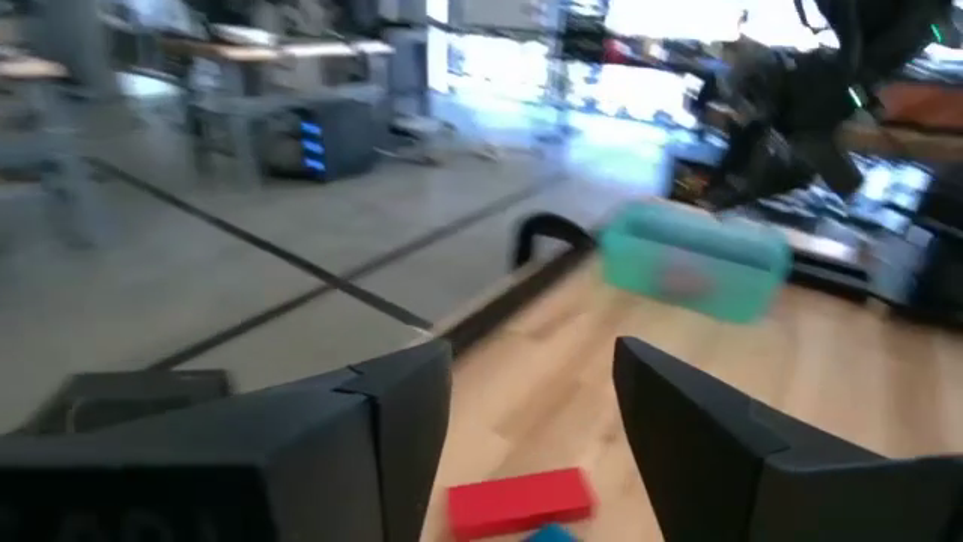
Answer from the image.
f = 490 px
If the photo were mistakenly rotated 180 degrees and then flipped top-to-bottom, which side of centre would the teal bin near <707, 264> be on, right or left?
left

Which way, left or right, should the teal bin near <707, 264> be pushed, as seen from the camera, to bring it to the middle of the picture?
left

